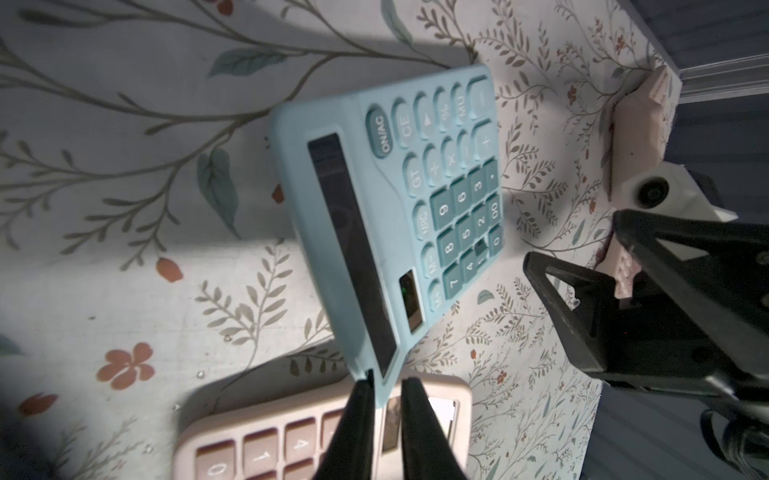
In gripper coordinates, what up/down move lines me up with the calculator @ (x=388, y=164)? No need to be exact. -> Go 7cm up.
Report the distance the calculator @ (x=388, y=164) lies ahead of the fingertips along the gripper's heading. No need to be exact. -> Estimated 4cm.
